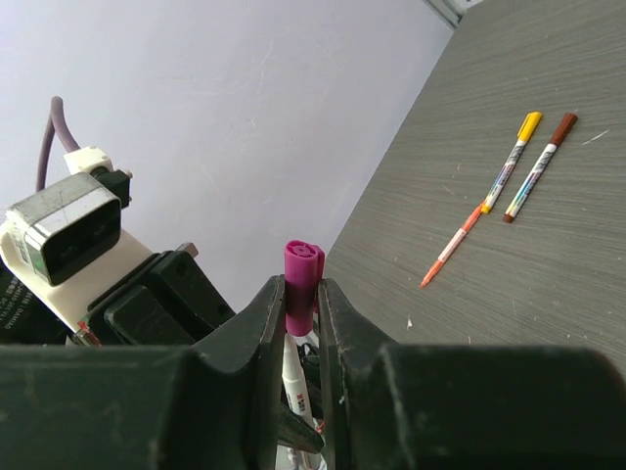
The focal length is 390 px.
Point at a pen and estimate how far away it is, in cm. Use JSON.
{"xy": [531, 121], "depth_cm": 47.1}
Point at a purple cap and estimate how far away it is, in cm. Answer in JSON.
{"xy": [305, 257], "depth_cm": 13.1}
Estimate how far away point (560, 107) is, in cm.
45.5
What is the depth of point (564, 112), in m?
0.447
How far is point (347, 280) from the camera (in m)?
0.687
